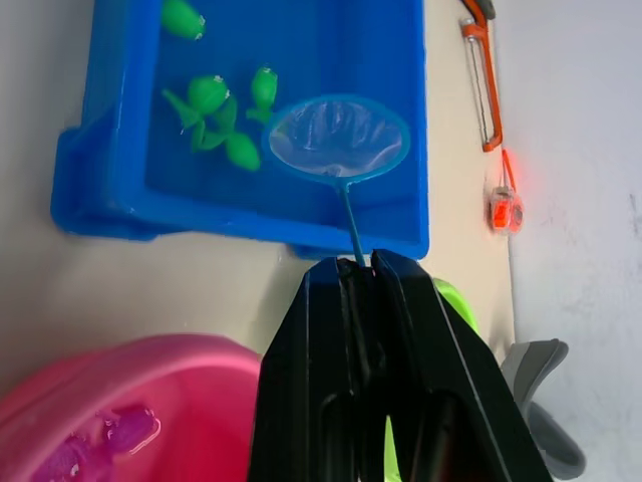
Of the point at (153,353) and the point at (133,430), which sits deeper in the scene? Reply in plain English.
Answer:
The more distant is the point at (133,430).
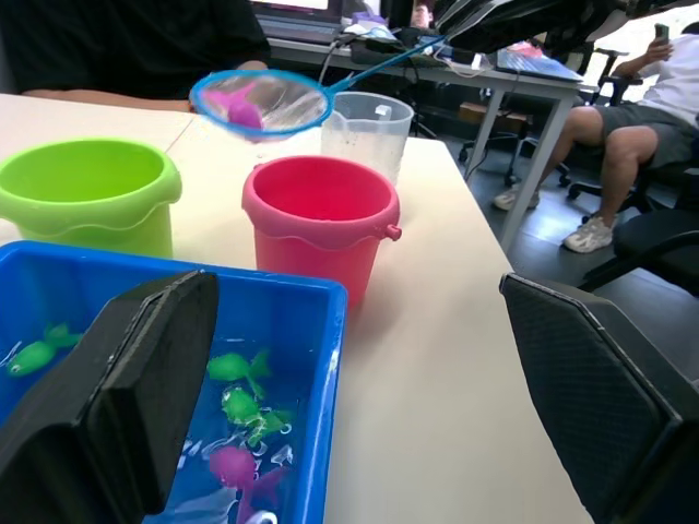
Of the point at (130,486) and the point at (19,322), which sits deeper in the scene? Reply in plain English.
Answer:
The more distant is the point at (19,322).
